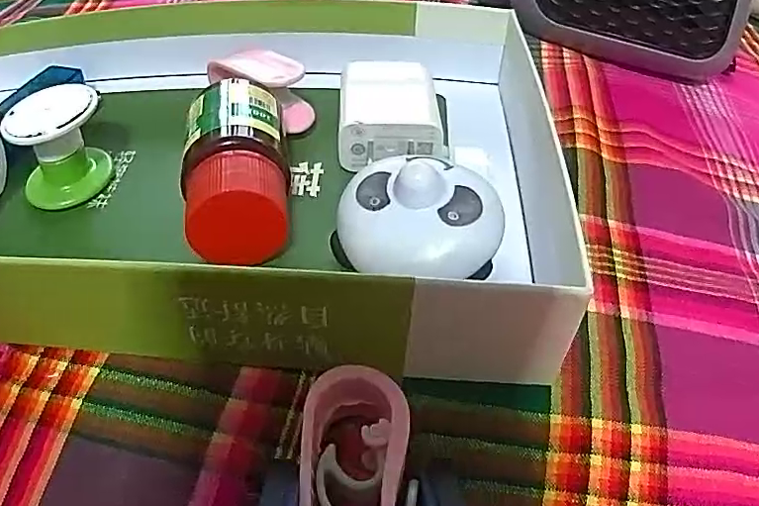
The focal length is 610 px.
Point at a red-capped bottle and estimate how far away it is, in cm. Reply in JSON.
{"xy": [237, 178], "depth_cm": 14.7}
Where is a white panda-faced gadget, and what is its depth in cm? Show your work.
Pixel: (423, 218)
Edge pixels: (337, 211), (505, 221)
Size in pixels = √((505 - 337)² + (221 - 211)²) = 168 px
Actual size ≈ 4.5 cm
Depth = focal length · actual size / size in pixels = 610 · 4.5 / 168 = 16.3 cm
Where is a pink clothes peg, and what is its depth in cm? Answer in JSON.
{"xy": [358, 455], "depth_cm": 12.2}
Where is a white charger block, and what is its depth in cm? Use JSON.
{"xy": [393, 124], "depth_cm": 17.8}
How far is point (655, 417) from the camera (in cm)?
13.8
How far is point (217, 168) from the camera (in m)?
0.15
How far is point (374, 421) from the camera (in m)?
0.13
